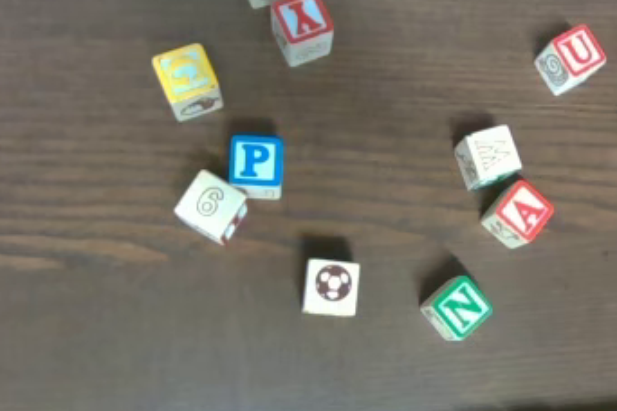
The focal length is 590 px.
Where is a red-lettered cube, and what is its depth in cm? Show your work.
Pixel: (302, 24)
Edges: (277, 37), (329, 17)
Size in the image = √((329 - 277)² + (37 - 17)²) = 56 px
Physical size ≈ 3.4 cm
Depth = focal length × physical size / size in the image = 590 × 3.4 / 56 = 35.8 cm
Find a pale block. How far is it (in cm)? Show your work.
Pixel: (332, 276)
Edges: (329, 313), (334, 260)
Size in the image = √((334 - 329)² + (313 - 260)²) = 53 px
Physical size ≈ 3.1 cm
Depth = focal length × physical size / size in the image = 590 × 3.1 / 53 = 34.5 cm
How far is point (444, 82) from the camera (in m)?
0.403
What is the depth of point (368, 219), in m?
0.380
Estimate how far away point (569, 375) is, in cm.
39.3
